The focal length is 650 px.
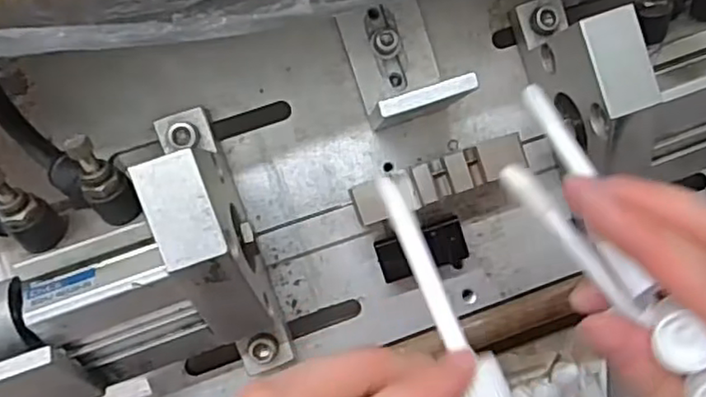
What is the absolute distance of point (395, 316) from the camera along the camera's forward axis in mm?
281

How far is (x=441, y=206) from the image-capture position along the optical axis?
28.2cm

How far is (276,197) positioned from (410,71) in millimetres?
79

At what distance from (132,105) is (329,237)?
0.098 m

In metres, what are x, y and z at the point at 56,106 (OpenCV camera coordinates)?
(-0.122, -0.038, 0.285)

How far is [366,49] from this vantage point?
0.898ft

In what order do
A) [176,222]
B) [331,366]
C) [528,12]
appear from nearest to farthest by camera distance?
[331,366] → [176,222] → [528,12]

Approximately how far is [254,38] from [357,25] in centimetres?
4.4

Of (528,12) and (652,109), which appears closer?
(652,109)

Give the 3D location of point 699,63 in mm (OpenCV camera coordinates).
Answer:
(127, -49, 224)

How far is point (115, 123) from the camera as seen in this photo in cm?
28.1

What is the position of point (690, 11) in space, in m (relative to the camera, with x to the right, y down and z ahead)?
(0.128, -0.071, 0.232)

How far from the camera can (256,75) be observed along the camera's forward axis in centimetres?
27.9

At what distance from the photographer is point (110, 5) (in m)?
0.193

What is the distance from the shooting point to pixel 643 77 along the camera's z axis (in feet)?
0.706

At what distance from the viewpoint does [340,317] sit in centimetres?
28.1

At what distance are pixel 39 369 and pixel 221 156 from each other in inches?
4.12

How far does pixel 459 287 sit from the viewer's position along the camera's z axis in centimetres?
28.4

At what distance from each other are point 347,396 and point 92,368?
118mm

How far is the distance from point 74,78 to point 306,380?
185 mm

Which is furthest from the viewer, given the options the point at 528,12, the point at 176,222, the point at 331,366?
the point at 528,12

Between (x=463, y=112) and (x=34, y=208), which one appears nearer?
(x=34, y=208)

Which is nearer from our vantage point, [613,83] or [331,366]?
[331,366]
